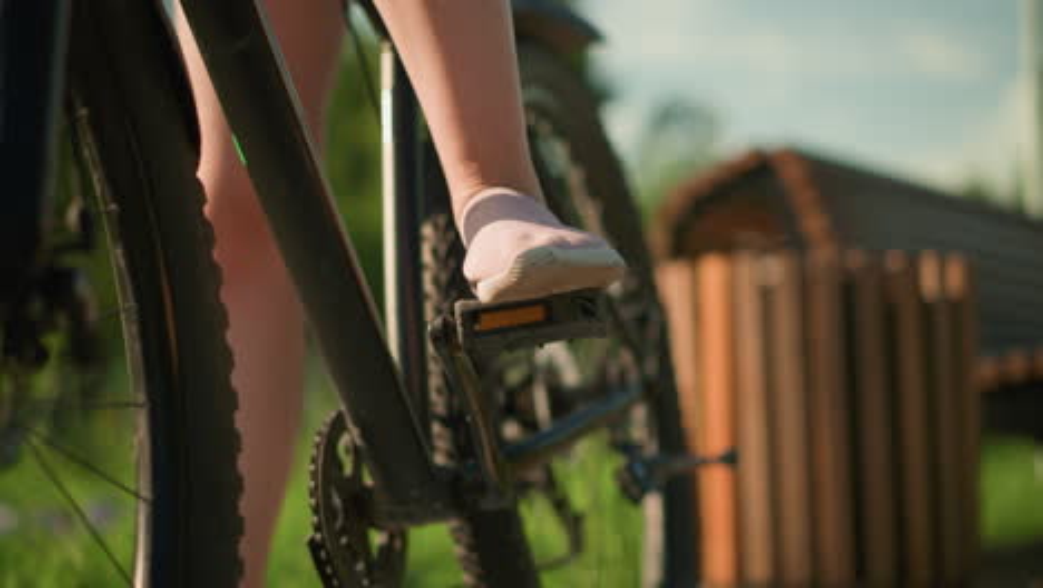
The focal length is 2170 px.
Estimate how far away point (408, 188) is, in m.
1.60
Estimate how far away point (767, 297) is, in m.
3.03
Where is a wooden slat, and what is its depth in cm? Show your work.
Pixel: (912, 422)
Edge pixels: (899, 252), (921, 582)
Span in the image = √((921 − 899)² + (582 − 252)²) = 331 px
Actual span ≈ 48.0 cm
Distance = focal length × actual span ÷ span in the image = 2170 × 48.0 ÷ 331 = 314.7 cm
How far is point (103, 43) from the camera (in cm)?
130.3
